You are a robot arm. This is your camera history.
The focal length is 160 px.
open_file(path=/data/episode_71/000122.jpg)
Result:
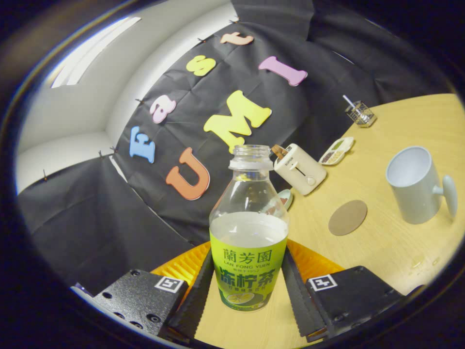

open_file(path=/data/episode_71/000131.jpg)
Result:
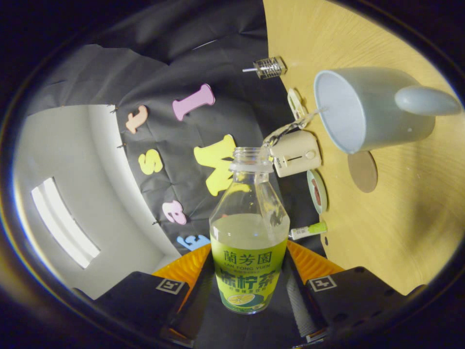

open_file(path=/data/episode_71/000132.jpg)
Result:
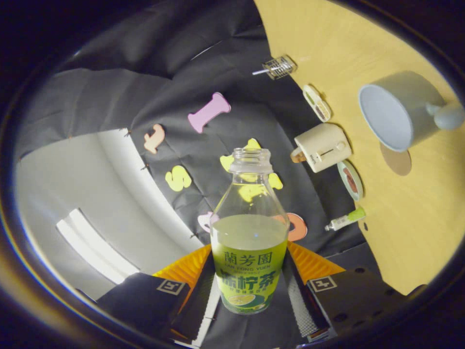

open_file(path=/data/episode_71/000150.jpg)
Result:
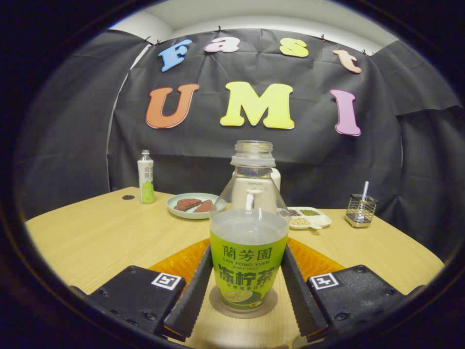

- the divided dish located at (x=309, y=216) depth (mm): 432
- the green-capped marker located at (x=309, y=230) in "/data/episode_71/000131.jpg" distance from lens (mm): 627
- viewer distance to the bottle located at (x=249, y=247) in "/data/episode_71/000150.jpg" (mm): 91
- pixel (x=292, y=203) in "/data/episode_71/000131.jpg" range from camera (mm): 872
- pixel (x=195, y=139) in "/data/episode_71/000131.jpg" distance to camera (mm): 904
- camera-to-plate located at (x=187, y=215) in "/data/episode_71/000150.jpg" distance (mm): 416
